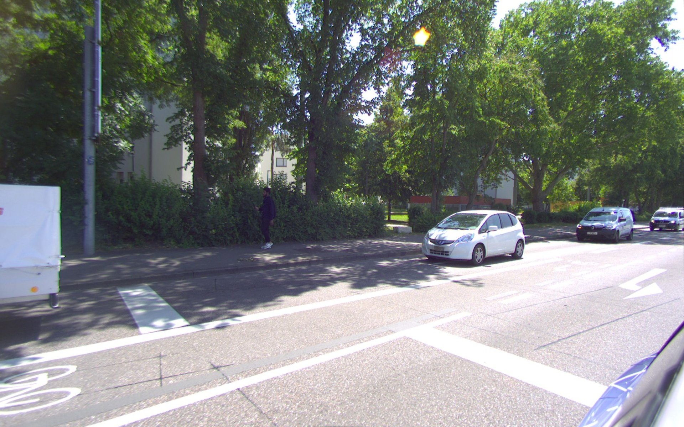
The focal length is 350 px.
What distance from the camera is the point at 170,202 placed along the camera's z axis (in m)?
10.9

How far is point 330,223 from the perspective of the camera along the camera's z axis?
14.1 m

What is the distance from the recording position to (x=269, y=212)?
11.0 m

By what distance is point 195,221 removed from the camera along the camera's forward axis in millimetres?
11040

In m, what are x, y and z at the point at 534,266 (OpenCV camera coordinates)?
(5.31, 1.48, 9.52)

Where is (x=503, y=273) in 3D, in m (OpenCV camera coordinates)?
(3.93, 1.45, 8.34)

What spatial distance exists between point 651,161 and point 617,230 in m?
34.1

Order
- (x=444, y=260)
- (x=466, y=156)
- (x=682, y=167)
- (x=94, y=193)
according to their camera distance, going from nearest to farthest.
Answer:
(x=94, y=193)
(x=444, y=260)
(x=466, y=156)
(x=682, y=167)

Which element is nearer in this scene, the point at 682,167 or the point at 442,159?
the point at 442,159

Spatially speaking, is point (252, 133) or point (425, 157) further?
point (252, 133)

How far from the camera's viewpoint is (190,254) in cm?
919

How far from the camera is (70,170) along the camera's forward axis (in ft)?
30.8

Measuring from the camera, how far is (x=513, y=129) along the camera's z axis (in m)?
24.1

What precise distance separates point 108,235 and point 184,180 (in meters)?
3.32

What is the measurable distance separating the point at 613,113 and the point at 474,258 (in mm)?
30911

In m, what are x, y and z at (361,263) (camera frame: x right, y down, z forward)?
(0.64, 1.41, 9.67)

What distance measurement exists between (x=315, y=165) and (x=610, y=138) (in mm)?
33812

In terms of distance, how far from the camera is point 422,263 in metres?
9.74

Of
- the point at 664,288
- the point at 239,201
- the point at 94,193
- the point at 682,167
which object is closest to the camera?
the point at 664,288

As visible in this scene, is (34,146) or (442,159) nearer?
(34,146)

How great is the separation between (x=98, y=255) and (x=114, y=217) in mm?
1198

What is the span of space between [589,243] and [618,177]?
34545mm

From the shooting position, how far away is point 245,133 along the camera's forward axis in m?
28.0
